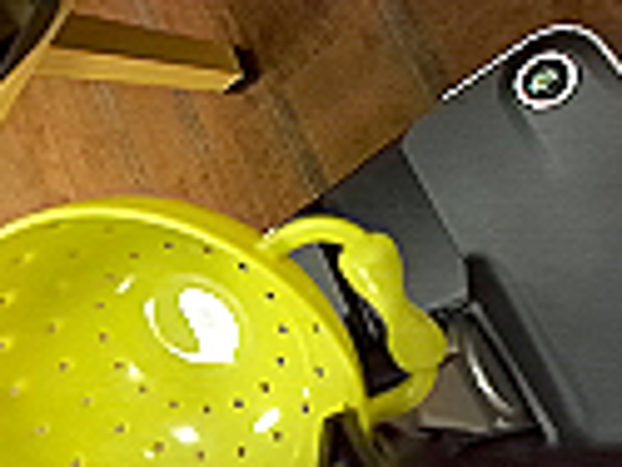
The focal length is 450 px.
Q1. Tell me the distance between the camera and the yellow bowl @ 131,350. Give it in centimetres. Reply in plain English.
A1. Close to 16.4 cm.

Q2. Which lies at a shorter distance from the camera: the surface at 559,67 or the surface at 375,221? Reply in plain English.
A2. Looks like the surface at 559,67.

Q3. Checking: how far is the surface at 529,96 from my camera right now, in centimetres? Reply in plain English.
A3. I'd estimate 48.3 cm.

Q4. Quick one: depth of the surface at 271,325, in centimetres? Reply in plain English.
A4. Close to 15.6 cm.

